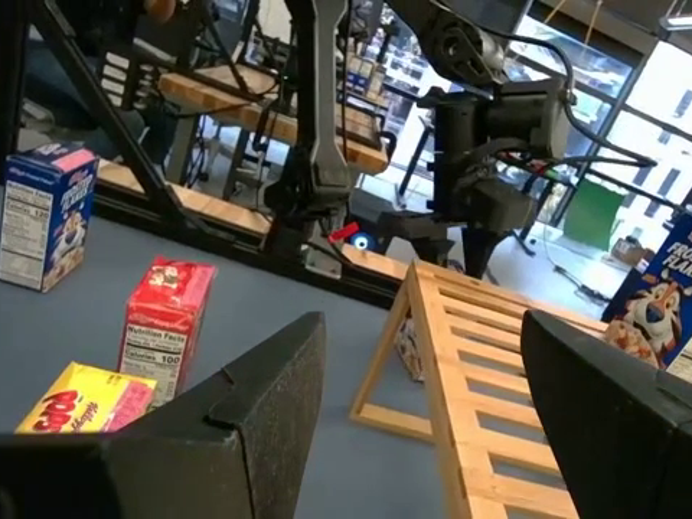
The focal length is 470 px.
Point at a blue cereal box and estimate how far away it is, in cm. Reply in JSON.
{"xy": [49, 172], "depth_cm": 38.9}
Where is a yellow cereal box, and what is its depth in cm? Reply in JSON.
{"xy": [97, 398], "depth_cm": 21.1}
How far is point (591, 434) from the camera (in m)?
0.077
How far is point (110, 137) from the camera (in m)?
0.555
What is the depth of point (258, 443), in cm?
6.6
